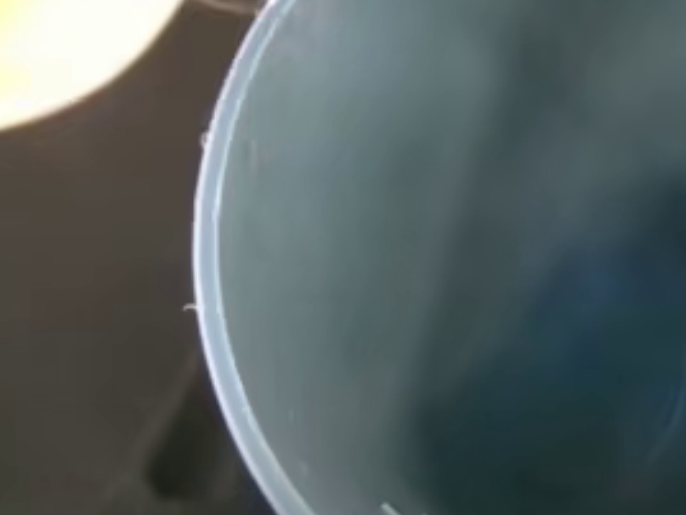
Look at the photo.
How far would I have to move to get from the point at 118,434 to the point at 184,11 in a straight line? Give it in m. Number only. 0.130
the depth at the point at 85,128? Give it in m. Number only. 0.240
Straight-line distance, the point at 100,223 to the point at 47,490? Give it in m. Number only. 0.083
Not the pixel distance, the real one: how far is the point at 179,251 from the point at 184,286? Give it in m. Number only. 0.012
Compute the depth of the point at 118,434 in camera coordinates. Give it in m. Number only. 0.275
